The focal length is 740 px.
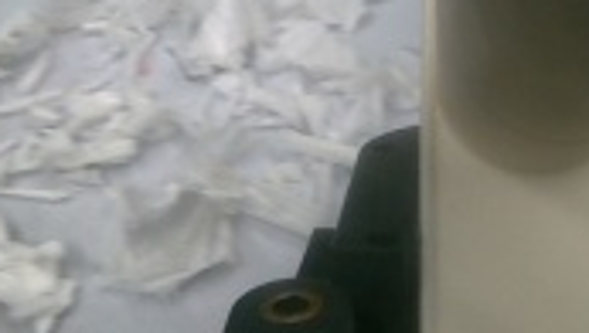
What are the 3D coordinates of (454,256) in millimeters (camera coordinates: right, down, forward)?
(19, 11, 84)

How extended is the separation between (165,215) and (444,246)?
0.178 metres

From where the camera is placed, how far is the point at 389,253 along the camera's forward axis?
0.264 feet

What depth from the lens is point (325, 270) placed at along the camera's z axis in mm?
83

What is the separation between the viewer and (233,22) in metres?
0.312

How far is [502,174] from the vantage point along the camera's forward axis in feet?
0.292

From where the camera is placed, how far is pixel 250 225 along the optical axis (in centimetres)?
25.1

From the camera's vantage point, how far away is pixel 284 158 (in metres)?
0.267

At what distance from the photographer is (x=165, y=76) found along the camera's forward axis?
295 mm

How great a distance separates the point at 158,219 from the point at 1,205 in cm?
5.1

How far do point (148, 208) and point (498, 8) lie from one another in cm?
19.6

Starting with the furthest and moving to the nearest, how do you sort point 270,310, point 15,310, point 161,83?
1. point 161,83
2. point 15,310
3. point 270,310

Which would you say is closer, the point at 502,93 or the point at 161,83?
the point at 502,93

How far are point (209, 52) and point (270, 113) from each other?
41 mm

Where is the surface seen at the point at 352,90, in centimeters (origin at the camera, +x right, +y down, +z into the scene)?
(2.3, -2.9, 28.5)

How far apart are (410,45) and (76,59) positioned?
0.127 metres

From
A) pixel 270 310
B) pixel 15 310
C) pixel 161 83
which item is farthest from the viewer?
pixel 161 83

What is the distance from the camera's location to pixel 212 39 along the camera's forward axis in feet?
1.007

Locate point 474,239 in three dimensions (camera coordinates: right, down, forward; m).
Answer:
(0.021, 0.009, 0.085)

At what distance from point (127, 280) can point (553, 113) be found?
0.182 meters

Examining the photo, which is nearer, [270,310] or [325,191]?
[270,310]

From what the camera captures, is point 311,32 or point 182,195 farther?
point 311,32

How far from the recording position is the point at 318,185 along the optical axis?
0.258 meters
